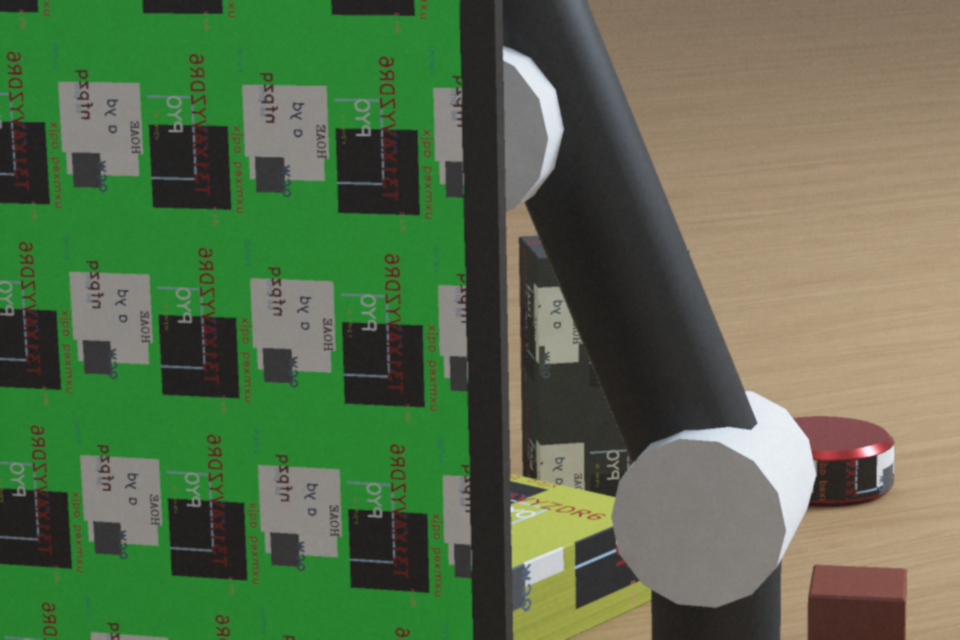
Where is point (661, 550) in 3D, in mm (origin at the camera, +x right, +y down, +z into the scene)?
(70, 89, 958)

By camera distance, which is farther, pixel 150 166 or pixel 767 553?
pixel 767 553

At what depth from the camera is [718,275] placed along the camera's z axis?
2112mm

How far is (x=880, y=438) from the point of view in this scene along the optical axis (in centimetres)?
149.8

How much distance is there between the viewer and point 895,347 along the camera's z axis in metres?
1.86

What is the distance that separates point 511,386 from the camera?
69.64 inches

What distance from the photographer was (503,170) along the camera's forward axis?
2.071 feet

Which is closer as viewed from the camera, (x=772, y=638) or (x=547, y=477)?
(x=772, y=638)

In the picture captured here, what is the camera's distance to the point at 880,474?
4.877ft

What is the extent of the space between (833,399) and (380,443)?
110.3 cm

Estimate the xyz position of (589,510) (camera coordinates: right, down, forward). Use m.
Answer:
(0.058, 0.101, 1.320)

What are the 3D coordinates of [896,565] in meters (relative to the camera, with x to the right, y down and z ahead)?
(0.232, 0.137, 1.378)

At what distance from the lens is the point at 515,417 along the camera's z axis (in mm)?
1689

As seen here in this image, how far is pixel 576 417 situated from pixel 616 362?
19.34 inches

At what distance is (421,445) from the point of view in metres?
0.65

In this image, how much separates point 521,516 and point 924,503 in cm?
30.0

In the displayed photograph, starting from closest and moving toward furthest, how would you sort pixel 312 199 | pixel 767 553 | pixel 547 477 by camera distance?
pixel 312 199
pixel 767 553
pixel 547 477

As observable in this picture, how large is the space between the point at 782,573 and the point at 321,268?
77.1cm

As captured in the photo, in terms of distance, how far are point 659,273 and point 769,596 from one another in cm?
13.7

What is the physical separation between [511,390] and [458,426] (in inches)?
43.92

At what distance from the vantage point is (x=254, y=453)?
659mm

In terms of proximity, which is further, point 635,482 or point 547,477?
point 547,477

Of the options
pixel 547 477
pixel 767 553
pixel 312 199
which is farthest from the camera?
pixel 547 477
